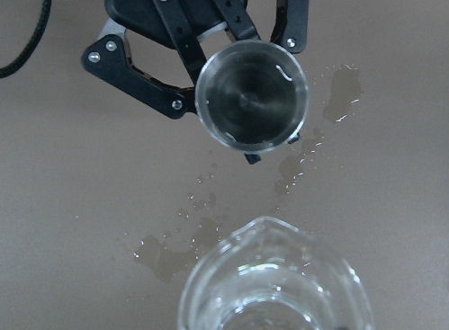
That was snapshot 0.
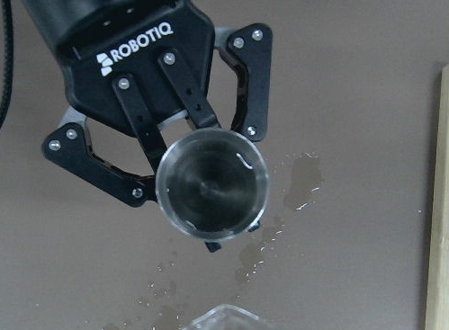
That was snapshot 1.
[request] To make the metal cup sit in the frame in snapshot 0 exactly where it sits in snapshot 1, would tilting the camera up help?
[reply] Yes
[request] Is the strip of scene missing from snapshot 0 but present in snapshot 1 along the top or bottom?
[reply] Top
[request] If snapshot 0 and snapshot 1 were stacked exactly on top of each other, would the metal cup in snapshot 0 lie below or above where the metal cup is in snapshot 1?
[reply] Above
